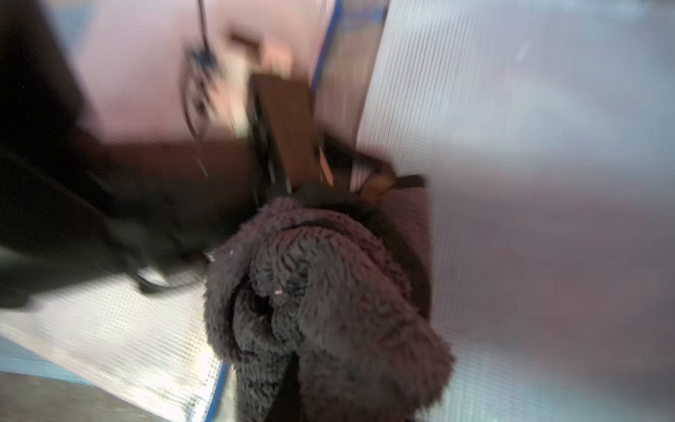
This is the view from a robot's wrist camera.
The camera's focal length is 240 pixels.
Could you estimate how far the point at (136,267) is from the camera? -> approx. 9.1 centimetres
What's the camera depth reading for the point at (220,395)? -> approx. 16.7 centimetres
Find the distance between the point at (364,124) and the camera. -> approx. 18.9 centimetres
Report the depth value at the point at (240,45). -> approx. 15.8 centimetres
What depth would a depth sensor at the camera report for the point at (403,116)? -> approx. 18.5 centimetres
What is the depth value of the point at (439,300)? -> approx. 15.7 centimetres
